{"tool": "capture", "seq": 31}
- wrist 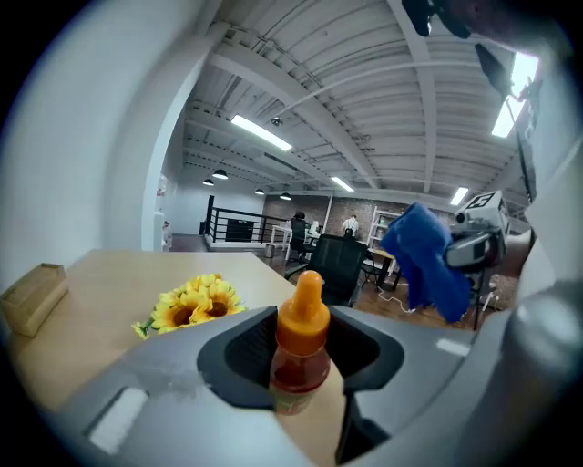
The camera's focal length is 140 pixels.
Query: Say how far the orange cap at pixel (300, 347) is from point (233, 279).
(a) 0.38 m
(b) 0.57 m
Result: (b)
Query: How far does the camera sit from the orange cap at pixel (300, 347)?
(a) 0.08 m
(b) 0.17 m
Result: (a)
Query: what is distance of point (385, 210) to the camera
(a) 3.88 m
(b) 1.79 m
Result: (a)
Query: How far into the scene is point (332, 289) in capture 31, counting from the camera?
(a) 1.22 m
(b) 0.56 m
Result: (a)
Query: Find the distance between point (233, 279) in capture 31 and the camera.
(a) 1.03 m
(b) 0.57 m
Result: (b)
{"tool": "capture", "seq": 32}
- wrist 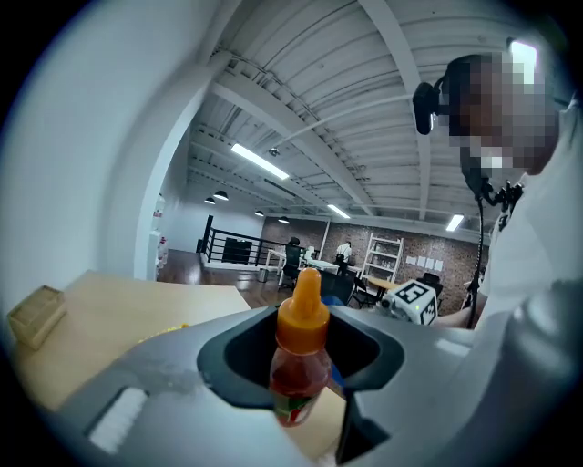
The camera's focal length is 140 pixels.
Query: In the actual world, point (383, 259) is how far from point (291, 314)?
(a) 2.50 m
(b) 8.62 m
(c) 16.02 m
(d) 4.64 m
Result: (d)
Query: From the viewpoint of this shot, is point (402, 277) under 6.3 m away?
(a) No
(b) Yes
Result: (b)
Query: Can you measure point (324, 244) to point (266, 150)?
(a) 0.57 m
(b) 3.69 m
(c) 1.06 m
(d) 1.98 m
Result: (b)
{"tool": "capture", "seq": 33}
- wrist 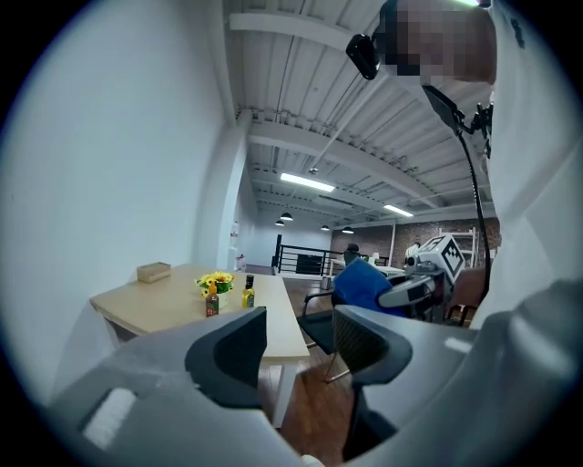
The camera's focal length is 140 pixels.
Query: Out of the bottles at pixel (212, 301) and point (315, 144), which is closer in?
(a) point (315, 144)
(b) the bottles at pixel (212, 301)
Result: (b)
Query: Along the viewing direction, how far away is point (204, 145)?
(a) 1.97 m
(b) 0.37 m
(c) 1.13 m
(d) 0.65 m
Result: (c)
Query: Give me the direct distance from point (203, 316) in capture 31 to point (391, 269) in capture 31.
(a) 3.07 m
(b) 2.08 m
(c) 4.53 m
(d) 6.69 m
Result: (c)
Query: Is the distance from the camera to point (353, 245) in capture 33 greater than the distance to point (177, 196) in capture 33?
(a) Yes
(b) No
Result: (a)
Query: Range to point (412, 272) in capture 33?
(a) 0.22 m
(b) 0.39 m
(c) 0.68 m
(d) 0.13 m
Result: (a)
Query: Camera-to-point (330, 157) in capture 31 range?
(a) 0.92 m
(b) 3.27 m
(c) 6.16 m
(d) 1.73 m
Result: (b)
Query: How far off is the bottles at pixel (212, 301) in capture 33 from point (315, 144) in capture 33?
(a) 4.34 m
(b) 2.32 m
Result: (b)
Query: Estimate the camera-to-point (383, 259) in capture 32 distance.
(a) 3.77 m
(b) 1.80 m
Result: (a)
